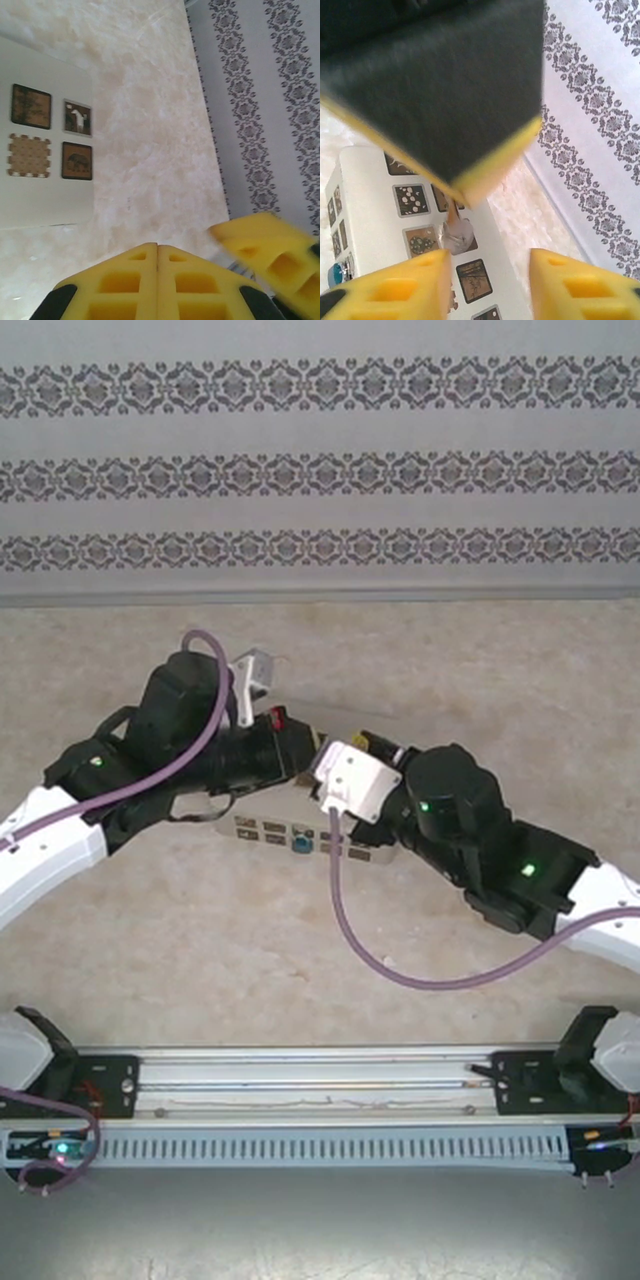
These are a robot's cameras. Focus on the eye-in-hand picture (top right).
The three-part move needed to put the fingertips on the padlock at (336, 272) is 15.0 cm left, 13.7 cm down and 11.6 cm forward.
To center on the white box at (368, 226), the arm must translate left.
